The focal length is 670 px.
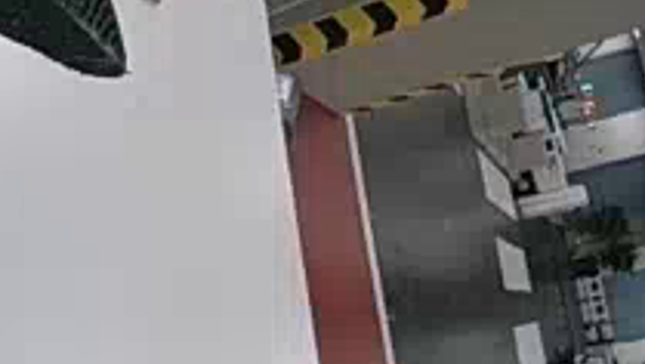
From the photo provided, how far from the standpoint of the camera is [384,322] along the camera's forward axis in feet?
10.488

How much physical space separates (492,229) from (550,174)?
2878 mm

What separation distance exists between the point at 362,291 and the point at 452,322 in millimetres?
1503

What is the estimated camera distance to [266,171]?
63.8 centimetres

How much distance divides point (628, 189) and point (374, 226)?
797.5 cm

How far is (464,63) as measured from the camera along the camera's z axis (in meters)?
2.866

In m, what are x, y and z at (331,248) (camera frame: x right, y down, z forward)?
(0.047, 0.284, 2.843)

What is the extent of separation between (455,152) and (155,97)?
5479 mm

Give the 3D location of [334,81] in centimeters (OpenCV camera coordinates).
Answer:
(6.2, -41.7, 287.9)

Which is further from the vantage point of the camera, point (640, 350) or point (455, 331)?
point (640, 350)

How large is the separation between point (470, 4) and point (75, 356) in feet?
7.239

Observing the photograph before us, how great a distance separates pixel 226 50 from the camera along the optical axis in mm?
626

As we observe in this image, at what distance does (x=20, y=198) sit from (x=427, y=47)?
240.3cm

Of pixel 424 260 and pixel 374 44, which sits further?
pixel 424 260

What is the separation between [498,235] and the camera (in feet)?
22.610

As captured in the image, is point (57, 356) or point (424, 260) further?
point (424, 260)

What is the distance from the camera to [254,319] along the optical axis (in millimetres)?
557

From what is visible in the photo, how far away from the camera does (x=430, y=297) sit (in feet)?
13.150

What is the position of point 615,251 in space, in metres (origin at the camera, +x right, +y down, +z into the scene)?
(4.594, 1.077, 10.013)

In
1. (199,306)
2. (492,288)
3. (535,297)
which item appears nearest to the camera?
(199,306)

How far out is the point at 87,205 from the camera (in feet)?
1.411

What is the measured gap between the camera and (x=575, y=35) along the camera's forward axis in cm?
273.6

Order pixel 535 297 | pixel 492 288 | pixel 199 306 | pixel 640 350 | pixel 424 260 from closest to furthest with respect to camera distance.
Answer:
pixel 199 306
pixel 424 260
pixel 492 288
pixel 535 297
pixel 640 350
